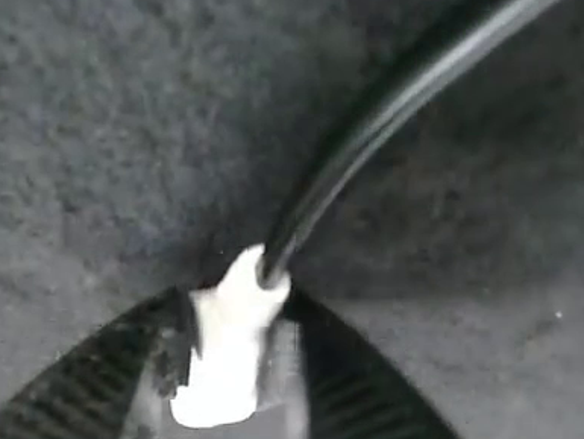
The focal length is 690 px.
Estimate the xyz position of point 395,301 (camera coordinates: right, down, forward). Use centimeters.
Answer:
(1.9, 1.5, 13.1)

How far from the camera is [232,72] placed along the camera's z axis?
3.23 inches

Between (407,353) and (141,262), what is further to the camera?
(407,353)

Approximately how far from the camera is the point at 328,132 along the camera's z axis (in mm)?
89

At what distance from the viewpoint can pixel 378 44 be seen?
0.077 metres

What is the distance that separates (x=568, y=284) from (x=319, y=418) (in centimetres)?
5.1

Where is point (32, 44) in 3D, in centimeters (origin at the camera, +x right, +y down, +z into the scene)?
(-3.1, -2.1, 8.0)

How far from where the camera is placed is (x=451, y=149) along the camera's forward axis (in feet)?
0.301

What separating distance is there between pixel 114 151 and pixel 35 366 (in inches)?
4.32

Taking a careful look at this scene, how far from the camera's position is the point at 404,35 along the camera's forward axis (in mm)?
76

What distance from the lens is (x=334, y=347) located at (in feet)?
0.376

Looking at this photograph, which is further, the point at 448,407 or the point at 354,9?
the point at 448,407

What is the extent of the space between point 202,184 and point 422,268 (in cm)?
4.1

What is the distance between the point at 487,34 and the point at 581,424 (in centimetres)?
14.7

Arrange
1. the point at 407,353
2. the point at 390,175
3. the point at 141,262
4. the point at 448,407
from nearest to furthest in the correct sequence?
the point at 390,175 < the point at 141,262 < the point at 407,353 < the point at 448,407

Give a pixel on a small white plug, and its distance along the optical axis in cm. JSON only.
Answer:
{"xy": [225, 357], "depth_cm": 12.4}

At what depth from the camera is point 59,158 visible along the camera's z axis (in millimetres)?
99

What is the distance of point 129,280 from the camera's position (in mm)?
133
